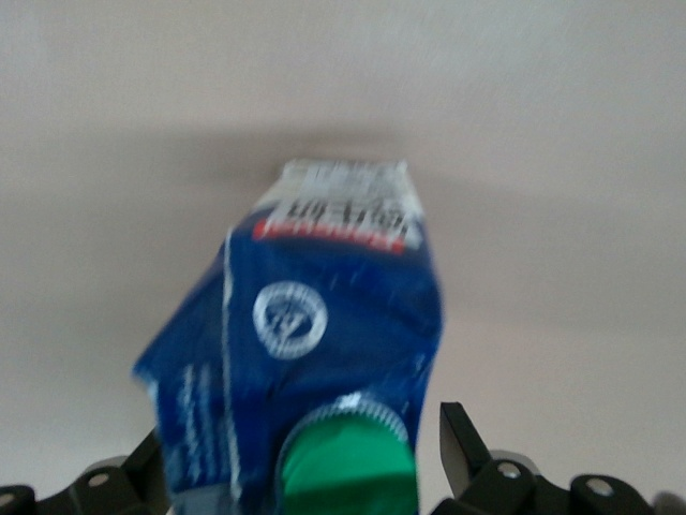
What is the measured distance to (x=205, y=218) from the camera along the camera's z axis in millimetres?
278

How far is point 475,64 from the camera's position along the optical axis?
0.234 metres

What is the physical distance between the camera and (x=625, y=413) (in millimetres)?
321

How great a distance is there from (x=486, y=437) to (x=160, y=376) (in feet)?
1.020

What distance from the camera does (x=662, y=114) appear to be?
23.9 centimetres

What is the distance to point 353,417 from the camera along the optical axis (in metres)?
0.094

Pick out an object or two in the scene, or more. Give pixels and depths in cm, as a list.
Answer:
- green round screw cap (346, 468): 9.1 cm

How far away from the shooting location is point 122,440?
0.358 metres

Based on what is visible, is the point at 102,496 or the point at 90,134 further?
the point at 90,134

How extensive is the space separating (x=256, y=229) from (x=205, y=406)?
5.0 centimetres

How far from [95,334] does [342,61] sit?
0.269 metres

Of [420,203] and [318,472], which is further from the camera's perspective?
[420,203]

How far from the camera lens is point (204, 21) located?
0.233 m

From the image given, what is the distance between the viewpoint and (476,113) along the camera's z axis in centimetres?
24.4

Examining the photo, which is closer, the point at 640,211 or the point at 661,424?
the point at 640,211

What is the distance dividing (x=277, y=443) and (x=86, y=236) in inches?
10.17

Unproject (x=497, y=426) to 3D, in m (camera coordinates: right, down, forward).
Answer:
(0.123, 0.135, 0.332)

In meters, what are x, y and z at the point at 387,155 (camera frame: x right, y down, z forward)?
(0.026, -0.064, 0.256)
